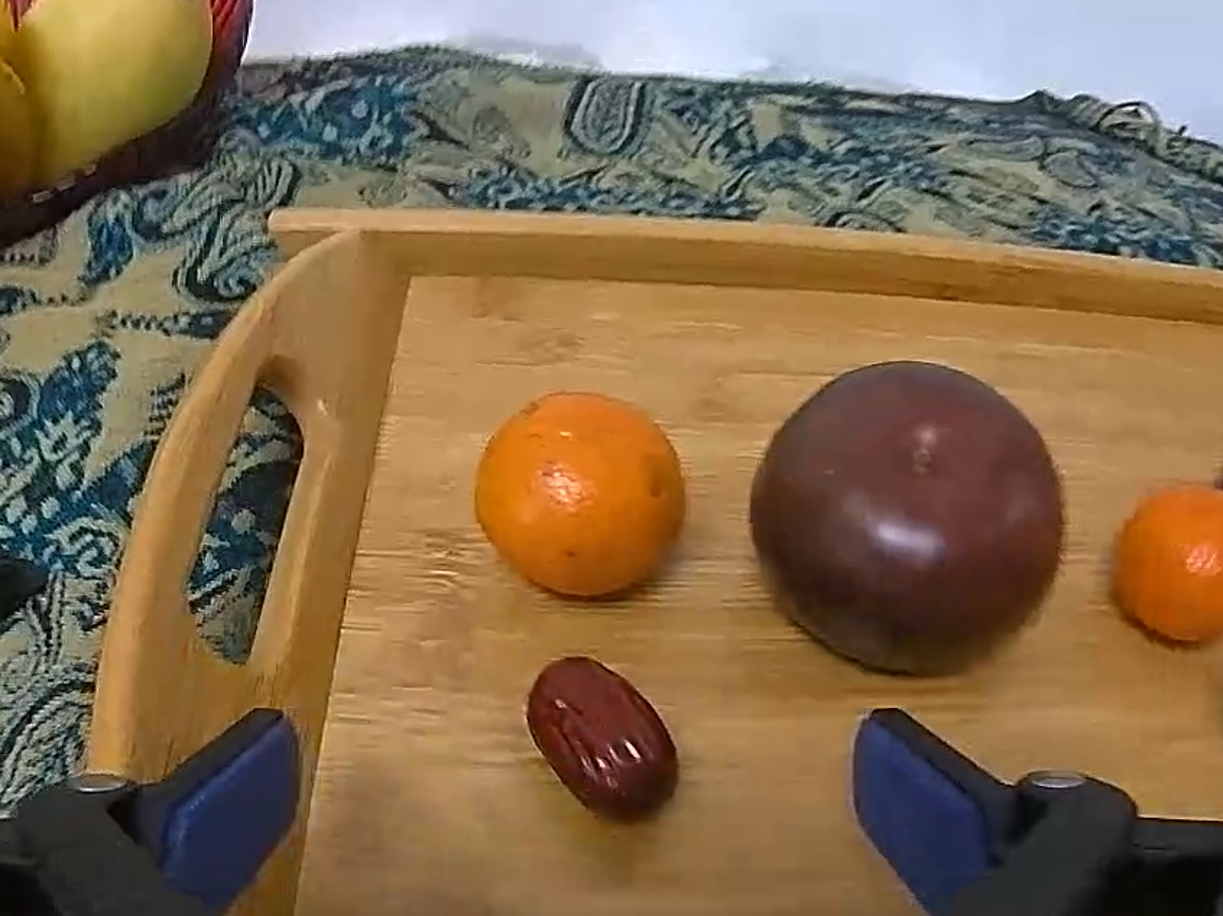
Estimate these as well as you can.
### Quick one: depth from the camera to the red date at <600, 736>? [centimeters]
17.7

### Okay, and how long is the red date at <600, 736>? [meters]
0.031

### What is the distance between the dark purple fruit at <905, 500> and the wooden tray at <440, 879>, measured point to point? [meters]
0.106

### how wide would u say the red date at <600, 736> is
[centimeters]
2.0

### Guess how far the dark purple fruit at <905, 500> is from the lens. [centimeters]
19.1

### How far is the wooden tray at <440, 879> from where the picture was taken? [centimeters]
17.4

